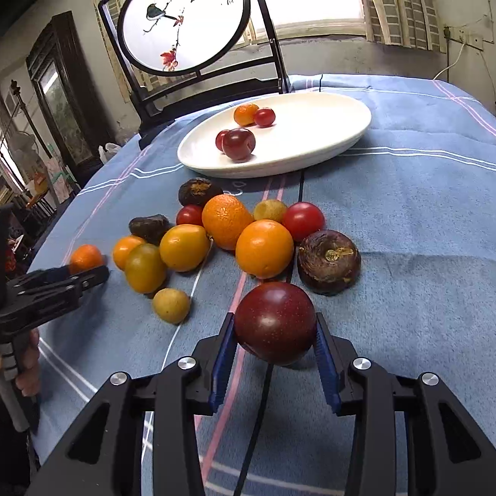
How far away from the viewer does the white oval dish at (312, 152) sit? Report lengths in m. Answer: 0.187 metres
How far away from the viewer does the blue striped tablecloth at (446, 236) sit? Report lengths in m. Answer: 0.144 metres
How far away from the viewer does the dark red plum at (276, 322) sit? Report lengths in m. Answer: 0.097 metres
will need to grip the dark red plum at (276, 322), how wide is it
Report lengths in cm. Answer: 3.8 centimetres
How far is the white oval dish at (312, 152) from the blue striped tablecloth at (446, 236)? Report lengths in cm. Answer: 13.0 centimetres
